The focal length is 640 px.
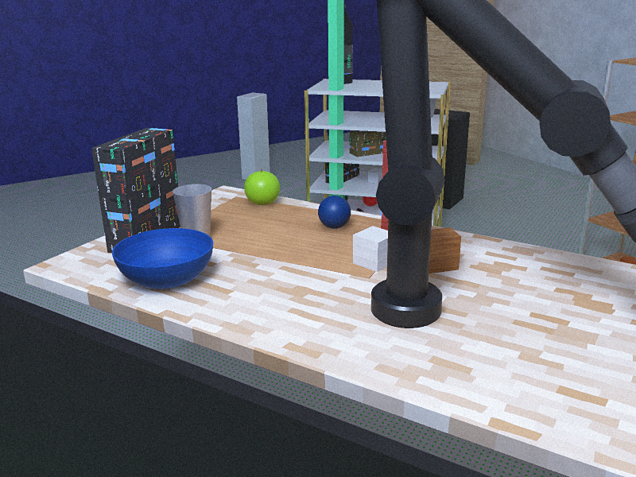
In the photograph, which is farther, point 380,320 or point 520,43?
point 380,320

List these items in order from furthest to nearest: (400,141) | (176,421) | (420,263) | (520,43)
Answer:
(420,263) → (400,141) → (520,43) → (176,421)

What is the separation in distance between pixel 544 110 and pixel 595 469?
0.417 meters

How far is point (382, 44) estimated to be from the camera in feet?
2.701

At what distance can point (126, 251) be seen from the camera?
1103mm

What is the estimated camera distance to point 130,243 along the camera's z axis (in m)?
1.115

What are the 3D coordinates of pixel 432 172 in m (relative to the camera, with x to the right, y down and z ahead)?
(0.158, -0.090, 0.880)

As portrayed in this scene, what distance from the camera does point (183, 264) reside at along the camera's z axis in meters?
1.011

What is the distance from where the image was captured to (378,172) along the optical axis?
8.996 feet

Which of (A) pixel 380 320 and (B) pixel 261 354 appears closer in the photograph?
(B) pixel 261 354

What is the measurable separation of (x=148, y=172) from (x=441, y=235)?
55.1 cm

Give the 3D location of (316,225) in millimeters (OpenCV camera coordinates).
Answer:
(-4, -27, 1318)

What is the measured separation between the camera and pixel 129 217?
45.56 inches

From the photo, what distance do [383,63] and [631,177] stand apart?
0.344 meters

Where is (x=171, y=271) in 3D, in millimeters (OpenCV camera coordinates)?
(-231, 52, 1007)

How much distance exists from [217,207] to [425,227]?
65.0cm

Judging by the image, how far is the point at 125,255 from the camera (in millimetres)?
1099

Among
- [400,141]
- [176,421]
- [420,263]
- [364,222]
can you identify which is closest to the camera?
[176,421]

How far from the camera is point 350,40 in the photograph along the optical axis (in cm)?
260.9

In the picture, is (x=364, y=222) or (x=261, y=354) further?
(x=364, y=222)

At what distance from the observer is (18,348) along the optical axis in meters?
0.810

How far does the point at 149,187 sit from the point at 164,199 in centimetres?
5.8

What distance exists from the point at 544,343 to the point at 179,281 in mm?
563
